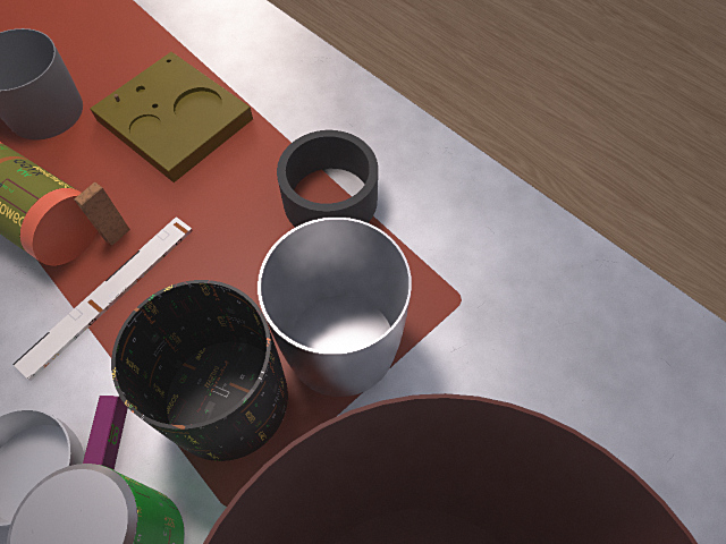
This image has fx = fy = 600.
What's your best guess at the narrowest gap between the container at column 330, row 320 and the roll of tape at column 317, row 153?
2.1 in.
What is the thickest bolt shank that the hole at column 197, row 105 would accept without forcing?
2.0 in.
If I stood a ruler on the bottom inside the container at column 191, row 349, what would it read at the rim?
4.2 in.
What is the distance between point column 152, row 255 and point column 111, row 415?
6.1 in.
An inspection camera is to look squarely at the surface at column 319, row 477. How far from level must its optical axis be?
8°.
